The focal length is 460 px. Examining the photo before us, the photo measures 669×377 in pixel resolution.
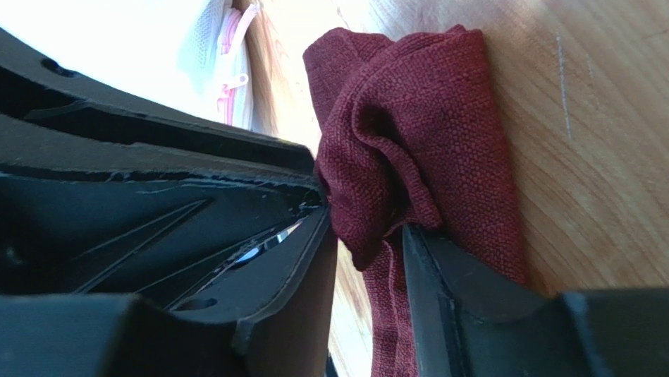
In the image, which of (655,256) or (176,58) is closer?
(655,256)

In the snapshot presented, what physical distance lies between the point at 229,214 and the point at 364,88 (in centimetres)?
5.5

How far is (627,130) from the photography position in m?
0.078

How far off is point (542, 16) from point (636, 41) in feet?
0.073

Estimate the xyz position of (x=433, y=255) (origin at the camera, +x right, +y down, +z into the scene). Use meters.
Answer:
(0.022, 0.014, 0.097)

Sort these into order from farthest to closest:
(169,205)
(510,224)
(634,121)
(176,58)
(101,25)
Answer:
(101,25) > (176,58) > (169,205) > (510,224) > (634,121)

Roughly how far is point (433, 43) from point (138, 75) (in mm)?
323

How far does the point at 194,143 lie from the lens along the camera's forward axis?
0.141 meters

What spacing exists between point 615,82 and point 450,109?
3.6cm

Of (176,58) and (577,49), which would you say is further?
(176,58)

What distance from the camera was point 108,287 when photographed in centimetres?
13.8

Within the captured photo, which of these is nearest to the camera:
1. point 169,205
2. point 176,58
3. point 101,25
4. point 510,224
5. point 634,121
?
point 634,121

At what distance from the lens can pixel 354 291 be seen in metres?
0.264

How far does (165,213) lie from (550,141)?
0.335 feet

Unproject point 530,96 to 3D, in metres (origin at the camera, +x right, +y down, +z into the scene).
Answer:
(0.045, -0.021, 0.098)

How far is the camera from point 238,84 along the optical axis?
1.130 feet

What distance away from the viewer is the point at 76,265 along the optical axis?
131mm

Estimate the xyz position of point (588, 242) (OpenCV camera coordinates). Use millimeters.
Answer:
(54, 12, 93)

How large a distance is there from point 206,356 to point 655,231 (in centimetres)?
7.7

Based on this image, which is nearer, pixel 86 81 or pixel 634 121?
pixel 634 121

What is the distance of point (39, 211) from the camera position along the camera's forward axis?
4.71 inches

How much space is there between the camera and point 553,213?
10.1cm

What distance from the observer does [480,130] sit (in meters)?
0.106
